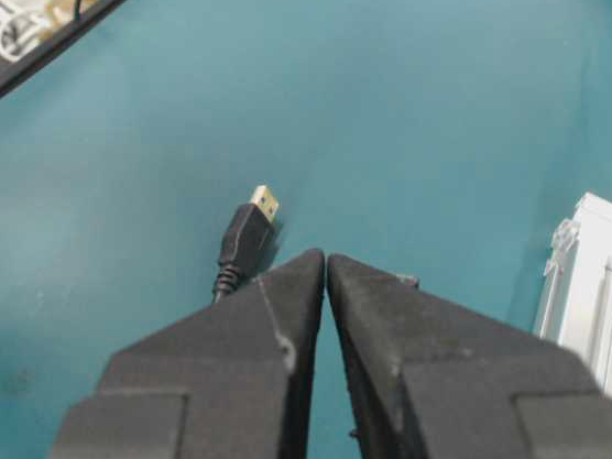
The picture puts the point at [117, 408] at a depth of 8 cm.
The teal table at [427, 100] sits 36 cm from the camera.
Seen from the camera, the point at [211, 449] lies at a depth of 8 cm.
The camera sees the point at [495, 170] at a depth of 34 cm.
From the viewpoint of this photo, the point at [30, 211] is 27 cm away.
